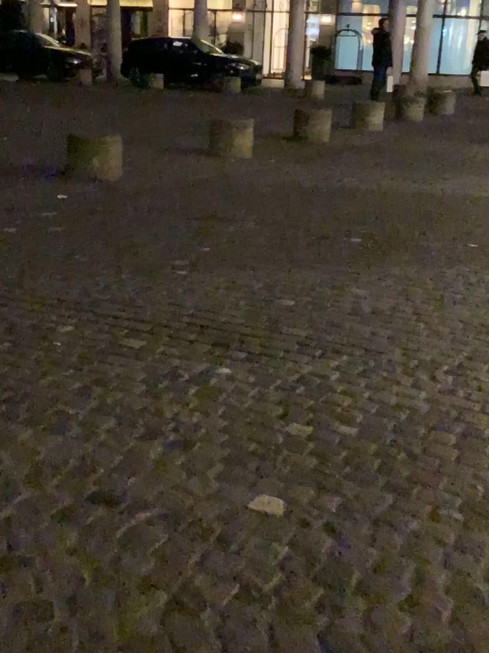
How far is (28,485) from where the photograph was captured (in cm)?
245

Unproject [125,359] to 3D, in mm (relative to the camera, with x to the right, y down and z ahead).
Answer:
(-473, 132, 3430)

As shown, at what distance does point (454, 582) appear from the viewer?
2.08 m

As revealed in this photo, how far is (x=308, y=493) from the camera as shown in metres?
2.48

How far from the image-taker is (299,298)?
170 inches

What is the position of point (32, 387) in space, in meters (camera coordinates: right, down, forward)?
(-0.77, 0.22, 3.13)

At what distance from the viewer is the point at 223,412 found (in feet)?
9.81

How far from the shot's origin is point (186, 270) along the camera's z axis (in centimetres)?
472

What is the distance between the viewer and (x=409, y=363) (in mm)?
3521

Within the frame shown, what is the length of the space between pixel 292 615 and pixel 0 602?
66 centimetres

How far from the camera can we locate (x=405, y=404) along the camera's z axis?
3128mm

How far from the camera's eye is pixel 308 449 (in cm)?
275

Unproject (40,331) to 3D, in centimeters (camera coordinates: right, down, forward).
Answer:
(-88, 2, 372)

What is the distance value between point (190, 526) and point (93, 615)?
432 millimetres
